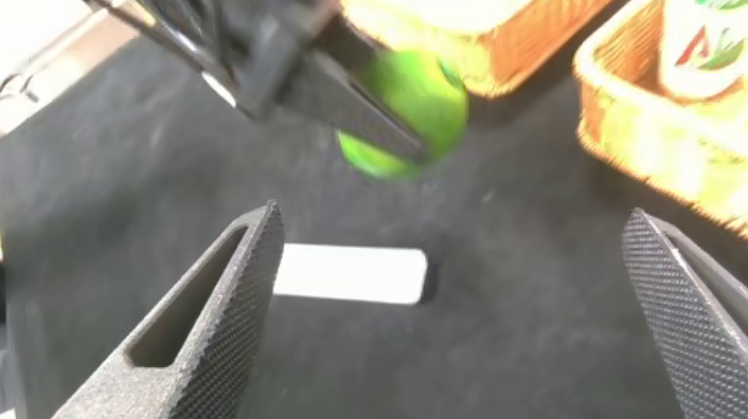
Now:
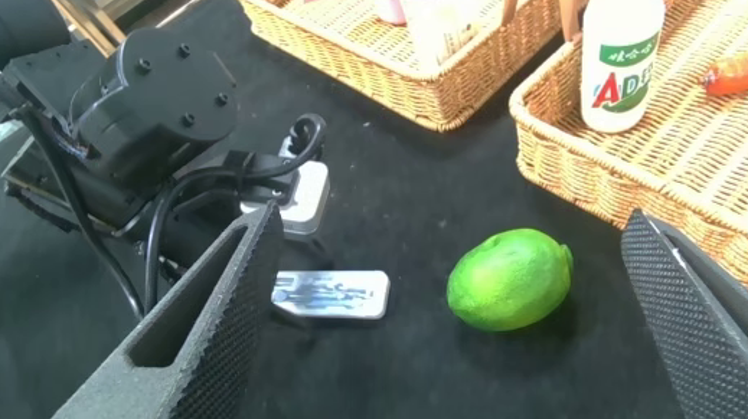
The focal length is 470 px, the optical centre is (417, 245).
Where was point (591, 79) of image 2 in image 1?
[675, 34]
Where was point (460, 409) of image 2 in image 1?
[501, 412]
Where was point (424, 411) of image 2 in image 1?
[460, 410]
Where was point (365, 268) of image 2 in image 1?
[401, 246]
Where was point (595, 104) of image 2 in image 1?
[680, 62]
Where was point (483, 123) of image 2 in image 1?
[542, 85]
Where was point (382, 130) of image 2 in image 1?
hidden
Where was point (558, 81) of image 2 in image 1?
[635, 34]
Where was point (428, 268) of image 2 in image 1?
[471, 247]
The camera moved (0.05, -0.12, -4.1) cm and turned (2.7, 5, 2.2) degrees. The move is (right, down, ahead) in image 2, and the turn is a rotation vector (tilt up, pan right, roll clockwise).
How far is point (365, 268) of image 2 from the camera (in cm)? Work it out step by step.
In image 1: (401, 246)
Lens distortion: small
Without the rotation = (401, 246) rotated by (-2.7, -5, -2.2) degrees = (360, 270)
Parallax in x = 360 − 365 = -5 px, too small to triangulate
Depth by eye ≈ 39.1 cm
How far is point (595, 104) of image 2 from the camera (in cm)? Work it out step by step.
In image 1: (680, 62)
Lens distortion: small
Without the rotation = (680, 62) rotated by (-2.7, -5, -2.2) degrees = (618, 86)
Parallax in x = 618 − 595 = 23 px
Pixels from centre = 618 − 417 = 201 px
Depth = (focal length × move right − pixels from centre × move ahead) / parallax = (470 × 0.05 − 201 × (-4.1)) / 23 = (23.5 − (-824.1)) / 23 = 847.6 / 23 = 36.9 cm
